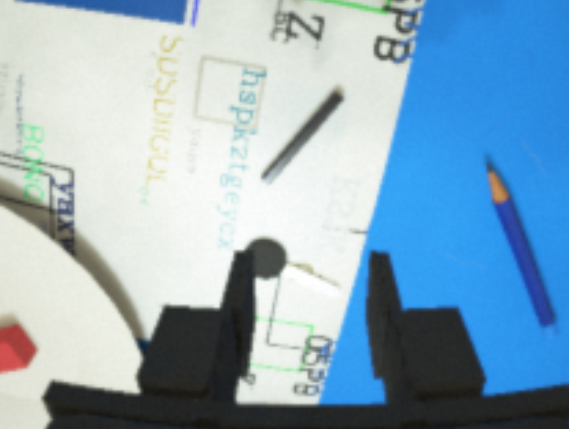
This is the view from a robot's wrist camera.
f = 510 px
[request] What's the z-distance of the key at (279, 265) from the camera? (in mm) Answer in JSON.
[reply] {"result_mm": 257}
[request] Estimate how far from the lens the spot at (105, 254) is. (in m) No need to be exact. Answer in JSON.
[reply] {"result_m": 0.26}
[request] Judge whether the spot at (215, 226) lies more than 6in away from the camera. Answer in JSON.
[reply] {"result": true}
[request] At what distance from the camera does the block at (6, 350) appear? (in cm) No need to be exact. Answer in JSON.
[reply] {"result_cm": 27}
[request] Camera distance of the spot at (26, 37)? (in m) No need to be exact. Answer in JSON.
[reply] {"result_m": 0.21}
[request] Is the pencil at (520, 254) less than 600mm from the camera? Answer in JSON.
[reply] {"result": true}
